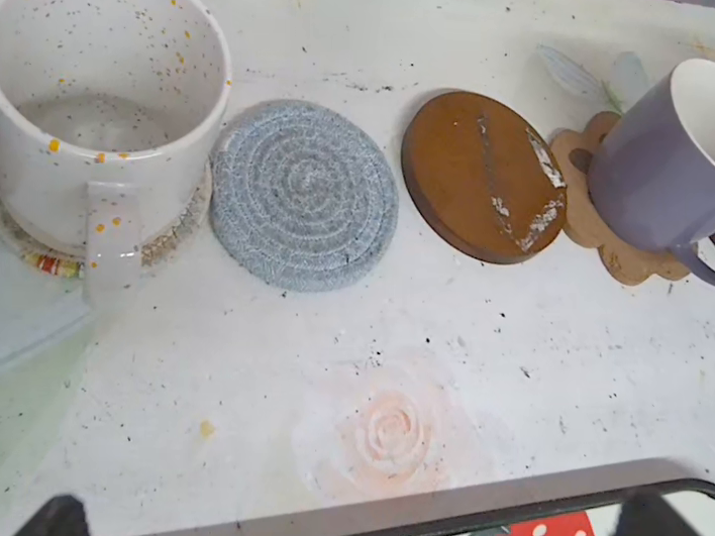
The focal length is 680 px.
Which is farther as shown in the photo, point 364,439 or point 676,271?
point 676,271

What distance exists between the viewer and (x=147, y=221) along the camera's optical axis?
277 millimetres

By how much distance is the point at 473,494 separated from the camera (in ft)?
1.132

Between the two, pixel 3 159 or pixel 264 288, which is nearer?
pixel 3 159

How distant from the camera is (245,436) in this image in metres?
0.316

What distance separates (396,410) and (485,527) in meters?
0.061

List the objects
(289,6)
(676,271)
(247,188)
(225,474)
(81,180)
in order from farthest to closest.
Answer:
(676,271)
(289,6)
(247,188)
(225,474)
(81,180)

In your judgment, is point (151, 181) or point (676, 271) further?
point (676, 271)

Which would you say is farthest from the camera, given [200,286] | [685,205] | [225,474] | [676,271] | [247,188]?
[676,271]

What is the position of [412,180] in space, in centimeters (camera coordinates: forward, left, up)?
(39.8, -3.2, 5.0)

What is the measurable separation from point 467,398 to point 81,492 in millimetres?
183

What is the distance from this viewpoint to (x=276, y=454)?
31.8cm

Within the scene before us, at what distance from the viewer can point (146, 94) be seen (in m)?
0.325

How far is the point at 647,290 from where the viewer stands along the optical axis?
17.37 inches

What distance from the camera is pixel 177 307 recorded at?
1.067 feet

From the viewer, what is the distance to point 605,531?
353mm

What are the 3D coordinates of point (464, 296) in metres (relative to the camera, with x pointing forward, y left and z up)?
(0.387, -0.059, -0.012)

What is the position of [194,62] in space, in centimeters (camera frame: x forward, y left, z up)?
(28.7, 7.1, 8.5)

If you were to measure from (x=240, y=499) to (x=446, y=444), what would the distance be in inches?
4.05

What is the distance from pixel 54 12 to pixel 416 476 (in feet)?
0.823

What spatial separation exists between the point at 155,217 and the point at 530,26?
13.81 inches

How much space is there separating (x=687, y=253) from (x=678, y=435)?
0.325 feet

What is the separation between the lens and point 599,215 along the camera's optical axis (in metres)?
0.442
